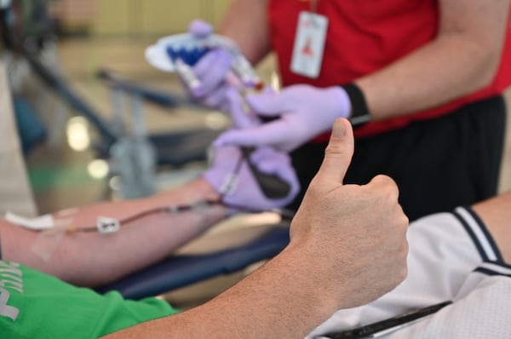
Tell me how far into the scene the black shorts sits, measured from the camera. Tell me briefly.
Close to 4.8 ft.
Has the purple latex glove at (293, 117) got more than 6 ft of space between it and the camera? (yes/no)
no
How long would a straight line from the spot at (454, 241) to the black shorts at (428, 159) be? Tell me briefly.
Close to 0.9 ft.
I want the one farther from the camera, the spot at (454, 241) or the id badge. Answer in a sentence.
The more distant is the id badge.
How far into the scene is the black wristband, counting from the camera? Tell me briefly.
4.4 ft or so.
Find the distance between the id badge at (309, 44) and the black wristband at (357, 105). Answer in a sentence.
I'd say 0.5 ft.
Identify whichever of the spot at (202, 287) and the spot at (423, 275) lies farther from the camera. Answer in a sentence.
It's the spot at (202, 287).
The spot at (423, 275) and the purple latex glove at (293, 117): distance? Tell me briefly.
Somewhere around 1.0 ft.
